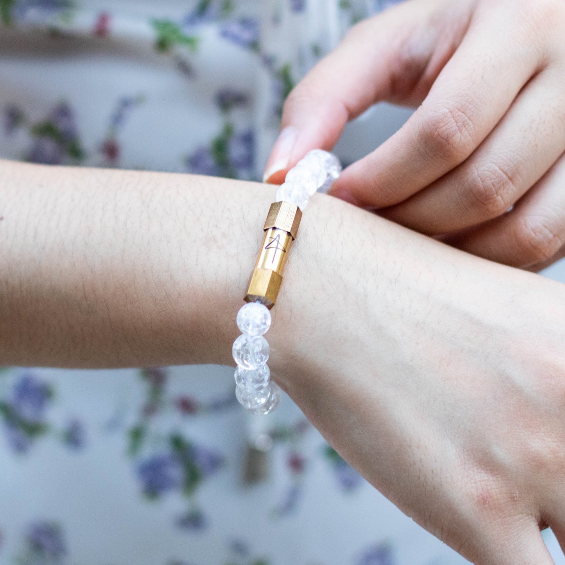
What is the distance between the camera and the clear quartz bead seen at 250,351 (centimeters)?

The range from the camera to the clear quartz bead seen at 250,351 is 19.3cm.

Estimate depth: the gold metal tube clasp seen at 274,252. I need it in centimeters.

From the lens, the gold metal tube clasp seen at 274,252 is about 18.9cm away.

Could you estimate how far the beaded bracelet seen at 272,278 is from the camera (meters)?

Relative to the camera, the beaded bracelet seen at 272,278 sits at a depth of 0.188m.

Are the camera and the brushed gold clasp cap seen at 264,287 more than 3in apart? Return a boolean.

True

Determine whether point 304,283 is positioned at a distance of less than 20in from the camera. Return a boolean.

True

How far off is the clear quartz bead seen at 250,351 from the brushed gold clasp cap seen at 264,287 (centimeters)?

The 3D distance between the brushed gold clasp cap seen at 264,287 and the clear quartz bead seen at 250,351 comes to 1.7cm.

